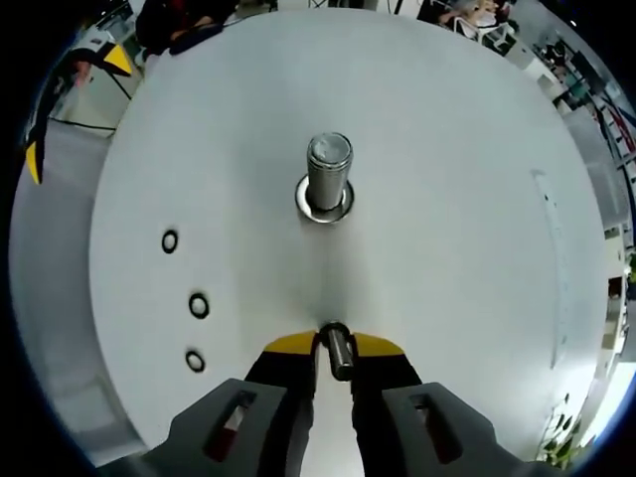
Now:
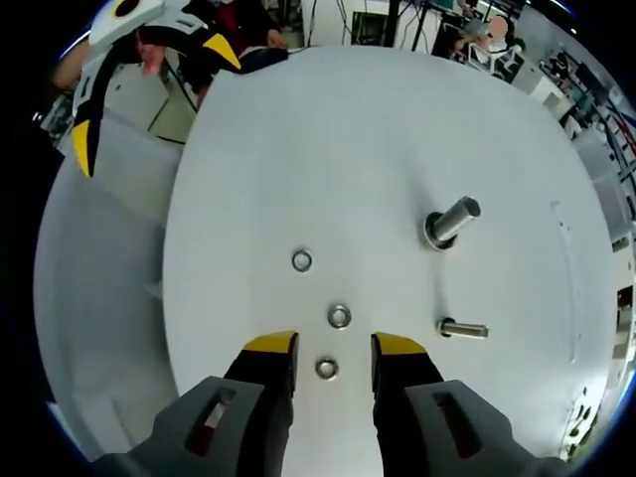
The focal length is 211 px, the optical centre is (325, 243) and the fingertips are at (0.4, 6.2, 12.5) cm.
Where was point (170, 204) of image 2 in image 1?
[95, 199]
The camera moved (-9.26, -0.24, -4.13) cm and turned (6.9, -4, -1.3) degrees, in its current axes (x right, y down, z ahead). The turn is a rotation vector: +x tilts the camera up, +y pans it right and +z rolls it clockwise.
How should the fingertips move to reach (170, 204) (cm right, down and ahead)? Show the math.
In image 1: (95, 199)
Lens distortion: too large to triangulate
Depth by eye: about 20.1 cm
Right of the camera: about -18.6 cm
Down from the camera: about -4.7 cm
Offset = (right, down, depth) - fingertips = (-18.6, -4.7, 20.1) - (0.4, 6.2, 12.5) = (-19.0, -10.9, 7.6) cm
Between the fingers? no
